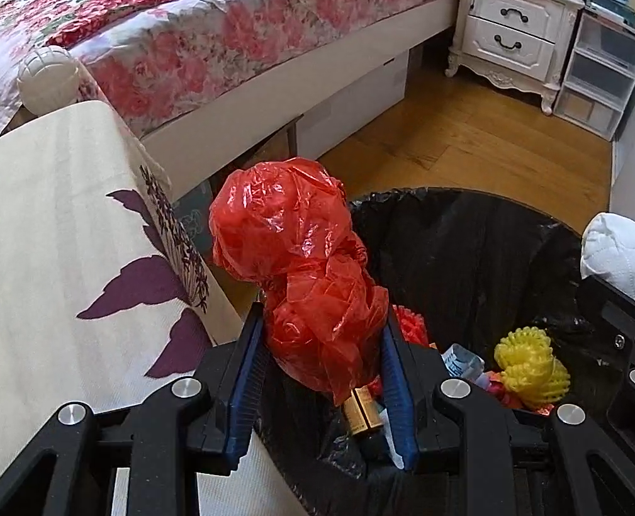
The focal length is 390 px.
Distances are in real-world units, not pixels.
Measured point to point, the spot at (x=493, y=89) and the spot at (x=592, y=343) are 1726 millimetres apart.
When the spot at (x=597, y=113) and the spot at (x=493, y=89) are compared by distance to the camera, the closer is the spot at (x=597, y=113).
A string stretched from the spot at (x=421, y=52) to the spot at (x=410, y=391) would measure 1881 millimetres.
The depth of the spot at (x=421, y=52) is 1605 millimetres.
A string stretched from the spot at (x=379, y=449) to the spot at (x=597, y=113) would measure 1783 millimetres.
